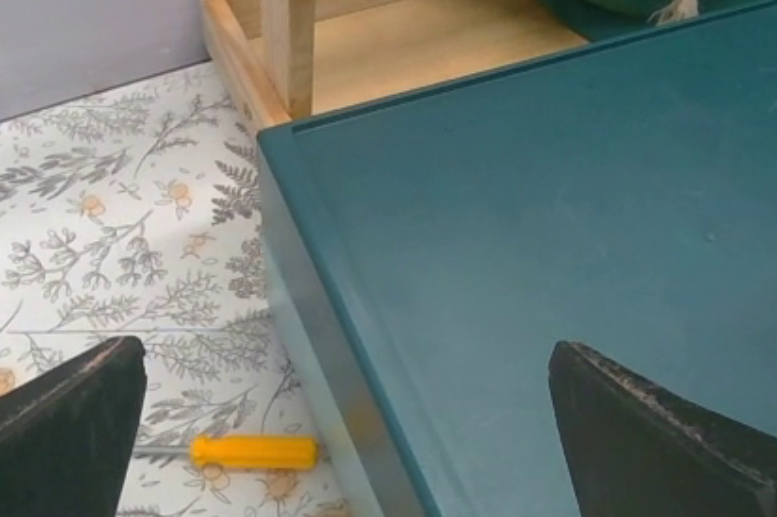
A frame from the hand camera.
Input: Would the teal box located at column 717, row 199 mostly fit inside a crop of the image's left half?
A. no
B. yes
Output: A
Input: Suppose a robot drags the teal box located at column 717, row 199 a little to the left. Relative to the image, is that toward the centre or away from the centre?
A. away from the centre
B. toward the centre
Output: B
